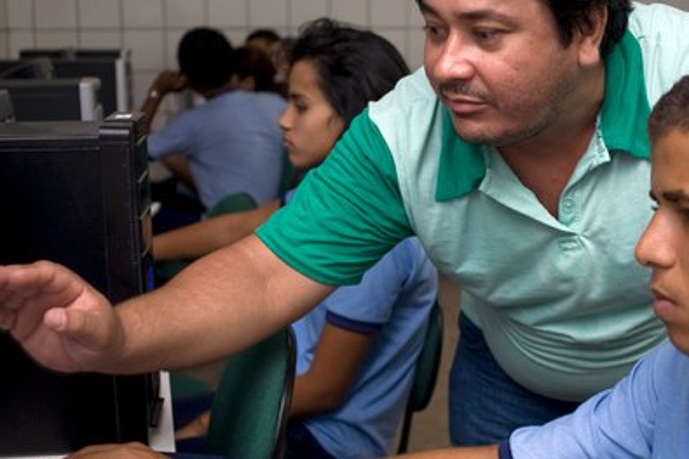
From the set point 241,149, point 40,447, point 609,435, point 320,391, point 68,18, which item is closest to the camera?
point 609,435

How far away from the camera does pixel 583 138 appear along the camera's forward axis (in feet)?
4.59

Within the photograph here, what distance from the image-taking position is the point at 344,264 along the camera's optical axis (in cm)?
144

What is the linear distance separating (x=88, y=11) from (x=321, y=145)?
10.3 feet

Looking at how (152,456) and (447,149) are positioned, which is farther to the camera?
(447,149)

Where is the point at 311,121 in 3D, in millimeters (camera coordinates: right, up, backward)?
(-63, 210, -2254)

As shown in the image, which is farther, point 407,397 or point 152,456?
point 407,397

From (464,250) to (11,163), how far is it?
1.83ft

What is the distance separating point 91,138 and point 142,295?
0.18m

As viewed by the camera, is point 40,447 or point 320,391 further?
point 320,391

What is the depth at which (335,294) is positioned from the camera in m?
1.88

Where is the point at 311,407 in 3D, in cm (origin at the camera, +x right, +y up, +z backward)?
(-5, -29, -185)

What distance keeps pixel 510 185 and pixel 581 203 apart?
0.30 feet

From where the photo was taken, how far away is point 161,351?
126 centimetres

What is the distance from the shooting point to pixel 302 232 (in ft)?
4.66

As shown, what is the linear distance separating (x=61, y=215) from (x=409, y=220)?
437 millimetres

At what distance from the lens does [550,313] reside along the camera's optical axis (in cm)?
147

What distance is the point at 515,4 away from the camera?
1246mm

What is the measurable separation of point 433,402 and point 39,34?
2558 millimetres

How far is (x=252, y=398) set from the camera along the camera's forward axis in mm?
1442

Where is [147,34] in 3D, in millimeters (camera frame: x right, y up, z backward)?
(-866, 861, -5186)

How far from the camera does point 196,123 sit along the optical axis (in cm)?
387

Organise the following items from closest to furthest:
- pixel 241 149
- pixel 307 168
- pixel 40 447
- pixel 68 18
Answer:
1. pixel 40 447
2. pixel 307 168
3. pixel 241 149
4. pixel 68 18
